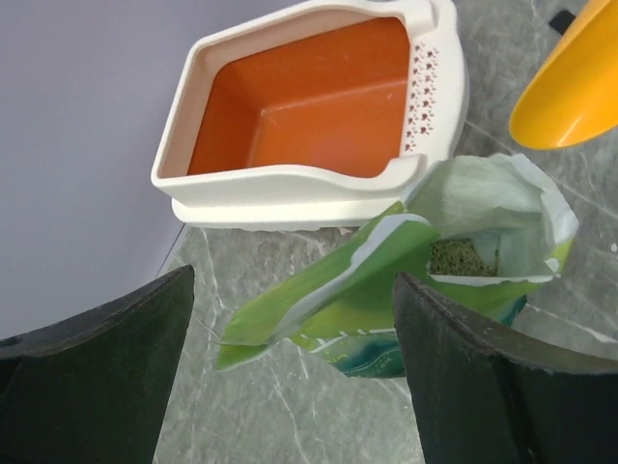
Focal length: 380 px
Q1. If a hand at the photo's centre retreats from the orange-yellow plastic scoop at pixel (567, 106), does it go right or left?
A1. Left.

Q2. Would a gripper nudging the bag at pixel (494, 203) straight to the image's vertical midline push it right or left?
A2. Left.

